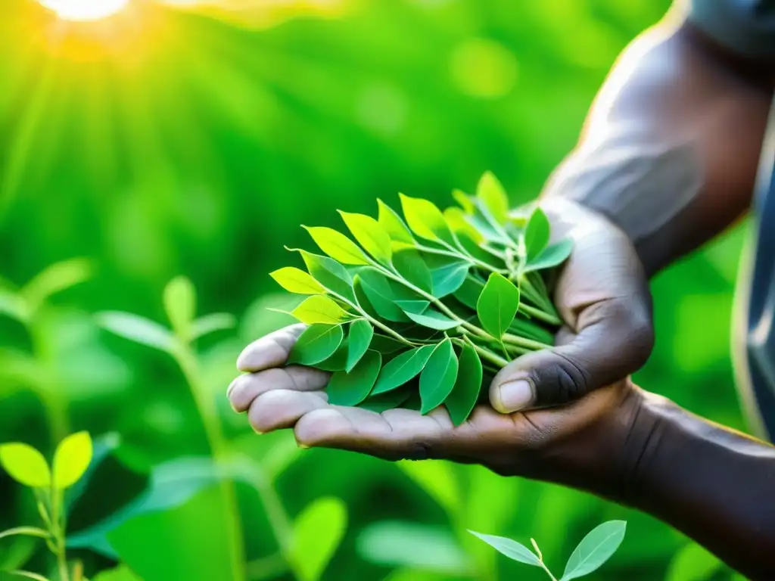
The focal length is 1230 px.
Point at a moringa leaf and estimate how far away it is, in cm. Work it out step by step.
Position in the image: (465, 386)
Endpoints: (456, 424), (473, 347)
Size in the image = sqrt((473 - 456)^2 + (424 - 347)^2) = 79 px
Real size ≈ 3.4 cm
Distance from the camera = focal length * real size / size in the image = 1230 * 3.4 / 79 = 52.9 cm
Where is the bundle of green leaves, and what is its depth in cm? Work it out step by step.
Position in the image: (424, 300)
Endpoints: (290, 356), (571, 247)
Size in the image = sqrt((571 - 290)^2 + (356 - 247)^2) = 301 px
Real size ≈ 13.7 cm
Distance from the camera = focal length * real size / size in the image = 1230 * 13.7 / 301 = 56.0 cm
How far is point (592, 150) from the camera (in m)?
0.73
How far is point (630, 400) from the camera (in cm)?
60.0
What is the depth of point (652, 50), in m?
0.79
